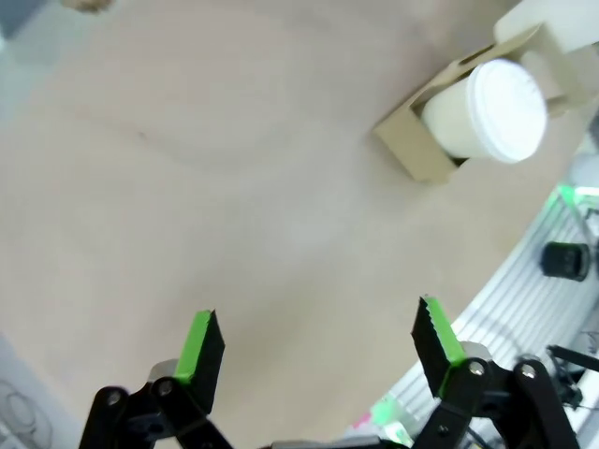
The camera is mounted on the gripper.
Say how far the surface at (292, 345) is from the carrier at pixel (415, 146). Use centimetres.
approx 26.2 centimetres

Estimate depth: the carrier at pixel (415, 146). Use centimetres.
34.5 centimetres.

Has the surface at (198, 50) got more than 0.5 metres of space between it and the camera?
No.

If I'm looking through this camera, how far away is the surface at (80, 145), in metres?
Looks like 0.331 metres.

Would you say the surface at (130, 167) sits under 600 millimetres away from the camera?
Yes.

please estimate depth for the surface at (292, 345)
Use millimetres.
That's 377 millimetres.

